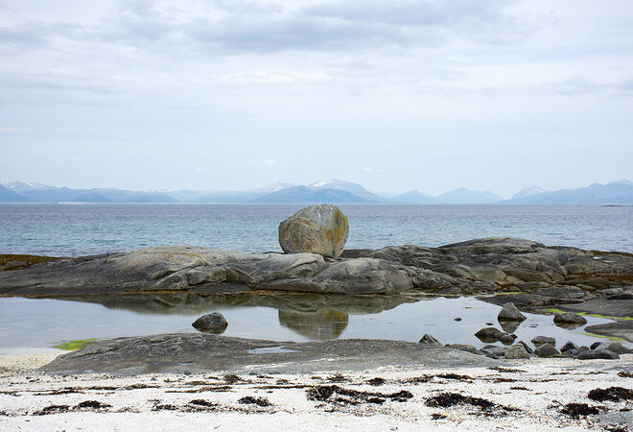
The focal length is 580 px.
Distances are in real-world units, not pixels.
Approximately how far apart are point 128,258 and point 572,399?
76.3 ft

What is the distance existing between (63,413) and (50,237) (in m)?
66.2

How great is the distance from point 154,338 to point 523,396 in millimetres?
9328

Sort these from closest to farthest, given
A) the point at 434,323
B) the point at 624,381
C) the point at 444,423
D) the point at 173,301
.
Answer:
the point at 444,423, the point at 624,381, the point at 434,323, the point at 173,301

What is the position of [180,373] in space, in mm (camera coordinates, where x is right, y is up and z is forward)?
(-2779, -3230, 11969)

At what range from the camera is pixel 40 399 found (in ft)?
28.8

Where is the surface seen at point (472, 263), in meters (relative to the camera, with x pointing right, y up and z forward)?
(8.29, -2.53, 31.11)

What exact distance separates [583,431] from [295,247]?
24.8 meters

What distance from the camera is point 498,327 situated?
1850 cm

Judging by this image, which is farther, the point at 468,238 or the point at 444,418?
the point at 468,238

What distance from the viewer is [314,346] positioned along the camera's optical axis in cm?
1458

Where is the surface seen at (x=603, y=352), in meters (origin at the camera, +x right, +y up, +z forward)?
(6.62, -3.15, 13.47)

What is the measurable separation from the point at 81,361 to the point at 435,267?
823 inches

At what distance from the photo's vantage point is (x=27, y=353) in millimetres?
14211

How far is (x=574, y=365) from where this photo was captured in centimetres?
1237

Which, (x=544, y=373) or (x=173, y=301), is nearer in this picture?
(x=544, y=373)

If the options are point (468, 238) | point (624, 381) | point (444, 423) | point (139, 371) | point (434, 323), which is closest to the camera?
point (444, 423)

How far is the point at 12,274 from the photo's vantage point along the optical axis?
2841 cm

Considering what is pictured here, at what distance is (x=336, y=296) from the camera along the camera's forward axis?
25141 mm

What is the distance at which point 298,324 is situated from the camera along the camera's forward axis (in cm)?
1867

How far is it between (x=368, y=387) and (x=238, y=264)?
18599mm

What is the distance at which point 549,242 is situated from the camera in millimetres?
64562

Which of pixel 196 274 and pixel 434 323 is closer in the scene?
pixel 434 323
